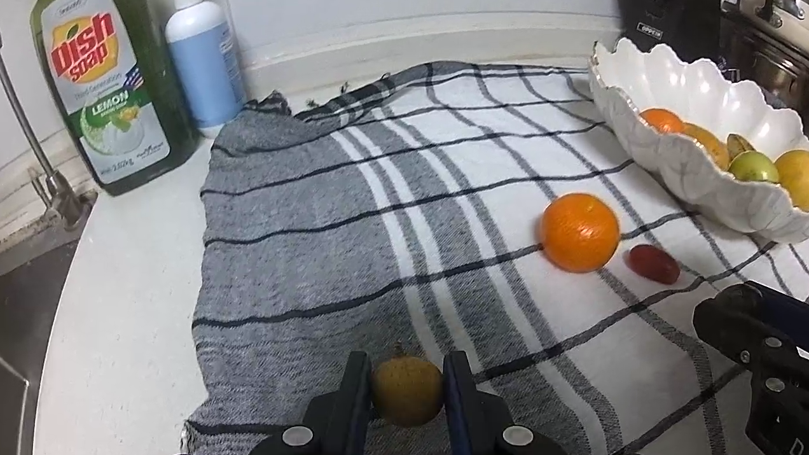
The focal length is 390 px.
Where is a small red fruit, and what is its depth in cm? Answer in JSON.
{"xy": [654, 263], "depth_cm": 19.2}
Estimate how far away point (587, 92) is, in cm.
36.6
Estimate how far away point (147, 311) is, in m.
0.208
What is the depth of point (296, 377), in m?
0.174
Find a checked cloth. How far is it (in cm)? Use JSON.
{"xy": [310, 239], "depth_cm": 23.4}
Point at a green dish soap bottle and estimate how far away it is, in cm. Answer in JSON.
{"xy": [106, 74], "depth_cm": 21.8}
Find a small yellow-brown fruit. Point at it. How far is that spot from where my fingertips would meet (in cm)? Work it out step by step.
Where the fingertips would meet: pixel (405, 365), depth ≈ 13.1 cm
Small yellow-brown fruit: pixel (406, 390), depth ≈ 10.8 cm
Forward = object depth − fingertip depth = 10.8 − 13.1 = -2.3 cm
Right of the fingertips ≈ 0.0 cm
Down from the fingertips ≈ 0.1 cm
Distance = √(forward² + right² + down²) = √((-2.3)² + 0.0² + 0.1²) = 2.3 cm
